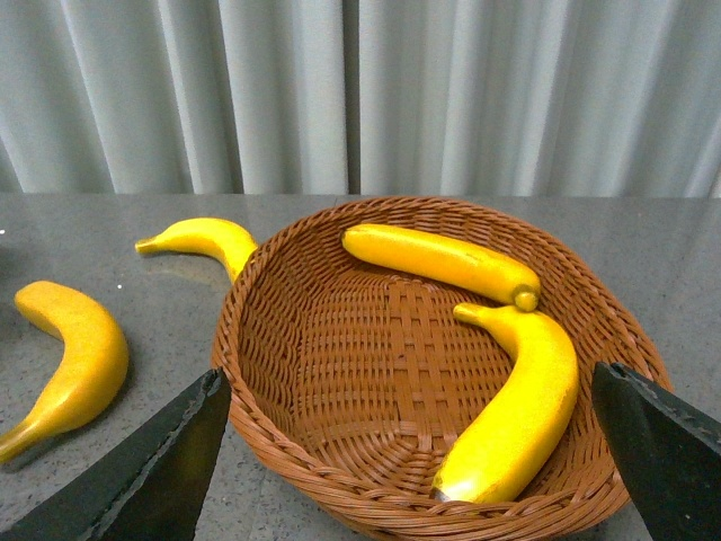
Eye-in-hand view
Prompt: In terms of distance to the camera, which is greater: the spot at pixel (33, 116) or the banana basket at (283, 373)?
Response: the spot at pixel (33, 116)

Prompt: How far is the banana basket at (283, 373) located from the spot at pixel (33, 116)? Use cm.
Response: 57.9 centimetres

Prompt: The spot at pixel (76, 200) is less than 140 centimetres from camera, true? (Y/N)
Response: Y

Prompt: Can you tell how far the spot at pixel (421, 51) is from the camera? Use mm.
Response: 580 millimetres

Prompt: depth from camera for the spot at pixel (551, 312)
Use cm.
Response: 34.0 centimetres

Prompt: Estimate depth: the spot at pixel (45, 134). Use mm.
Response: 625 millimetres

